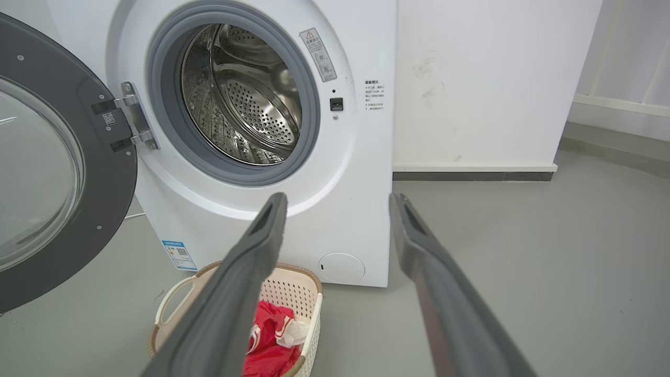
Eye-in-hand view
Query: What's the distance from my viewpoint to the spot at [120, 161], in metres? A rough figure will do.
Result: Close to 0.50 m.
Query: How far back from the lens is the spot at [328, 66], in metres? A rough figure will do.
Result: Looks like 0.42 m.
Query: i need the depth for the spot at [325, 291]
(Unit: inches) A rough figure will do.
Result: Its depth is about 27 in.
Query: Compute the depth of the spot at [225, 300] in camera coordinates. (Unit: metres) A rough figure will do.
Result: Somewhere near 0.07 m.
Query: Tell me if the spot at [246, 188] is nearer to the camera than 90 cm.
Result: yes
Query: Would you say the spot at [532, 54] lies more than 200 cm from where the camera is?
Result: no
